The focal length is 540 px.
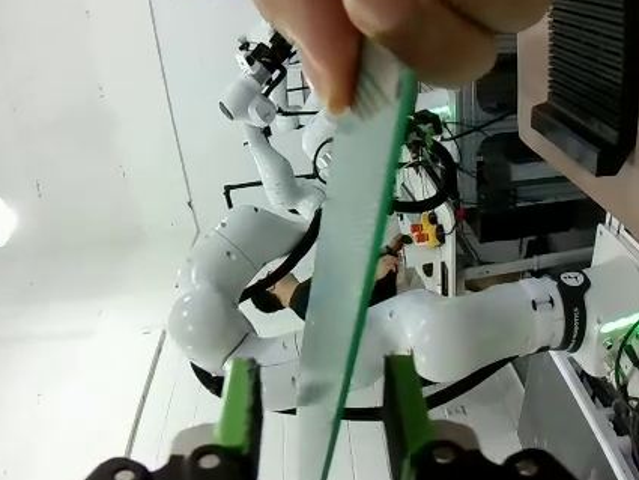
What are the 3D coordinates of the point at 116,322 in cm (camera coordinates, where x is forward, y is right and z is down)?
(430.8, -170.9, 69.9)

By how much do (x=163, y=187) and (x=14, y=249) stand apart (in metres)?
1.900

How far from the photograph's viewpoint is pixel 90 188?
5.220m

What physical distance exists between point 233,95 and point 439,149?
0.739 meters

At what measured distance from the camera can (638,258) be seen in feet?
2.432

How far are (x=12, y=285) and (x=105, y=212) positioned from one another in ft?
4.143

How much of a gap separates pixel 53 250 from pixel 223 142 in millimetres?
2277

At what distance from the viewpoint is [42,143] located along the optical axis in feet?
16.108

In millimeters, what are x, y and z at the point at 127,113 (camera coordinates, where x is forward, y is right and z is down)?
(4960, -1876, -1237)

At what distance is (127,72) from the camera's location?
15.691ft

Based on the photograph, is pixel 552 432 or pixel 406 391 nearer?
pixel 406 391

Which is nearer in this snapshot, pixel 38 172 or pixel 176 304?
pixel 176 304

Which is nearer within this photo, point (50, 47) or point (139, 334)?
point (139, 334)

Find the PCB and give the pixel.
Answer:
(349, 303)

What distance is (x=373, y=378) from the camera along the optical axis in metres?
0.762

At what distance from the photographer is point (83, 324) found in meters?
4.303

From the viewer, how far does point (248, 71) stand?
1552 mm

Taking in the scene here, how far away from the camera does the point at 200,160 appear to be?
5.300 meters
